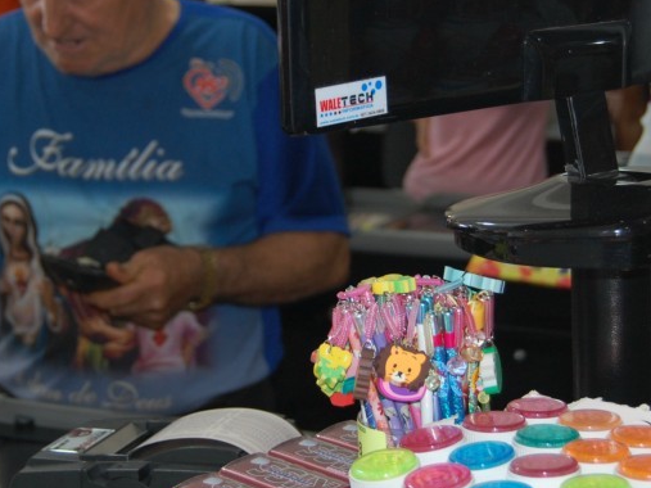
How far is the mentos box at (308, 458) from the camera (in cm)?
103.4
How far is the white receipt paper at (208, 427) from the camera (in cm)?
117.0
